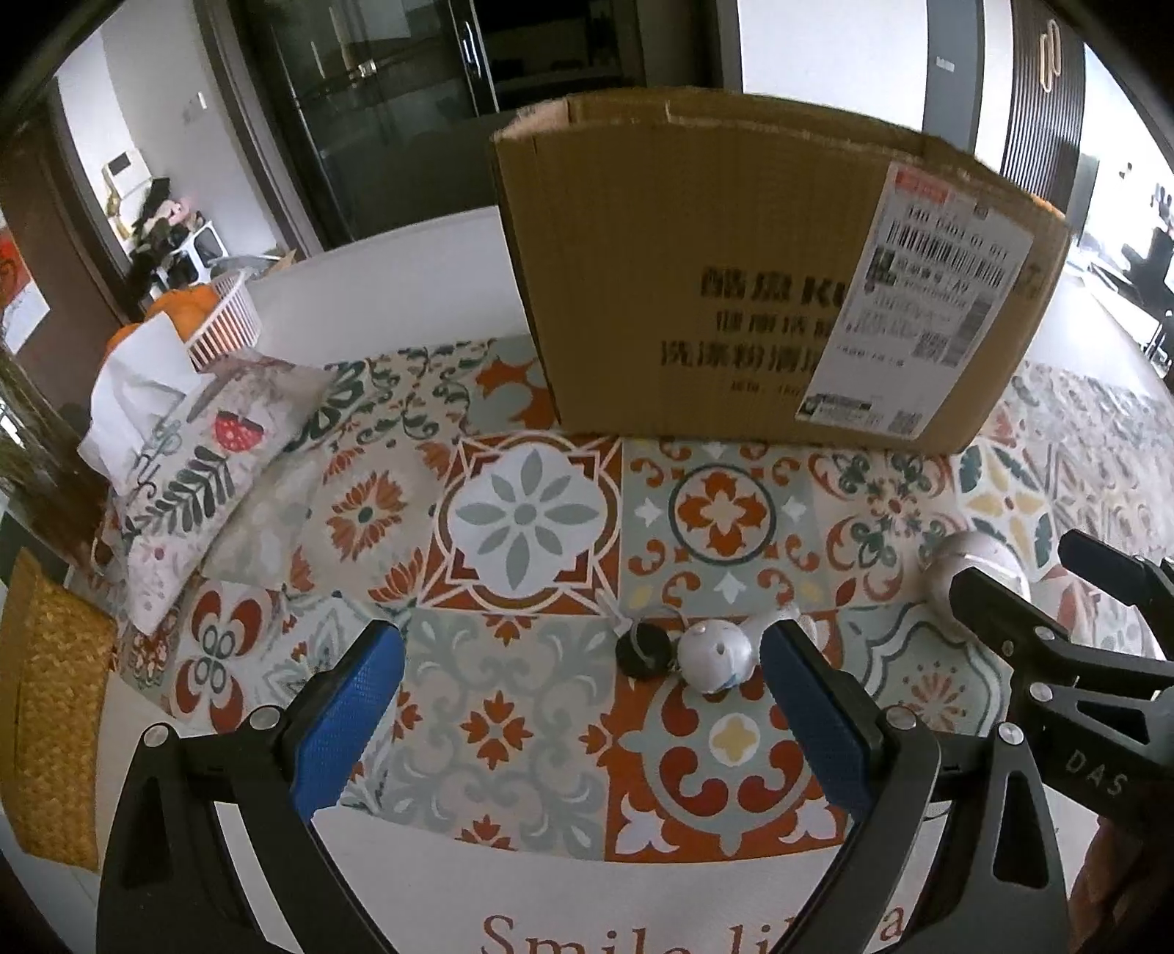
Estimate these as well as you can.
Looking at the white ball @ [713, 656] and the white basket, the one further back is the white basket.
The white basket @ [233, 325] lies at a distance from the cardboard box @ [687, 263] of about 0.44 metres.
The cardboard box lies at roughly 0.14 metres from the camera.
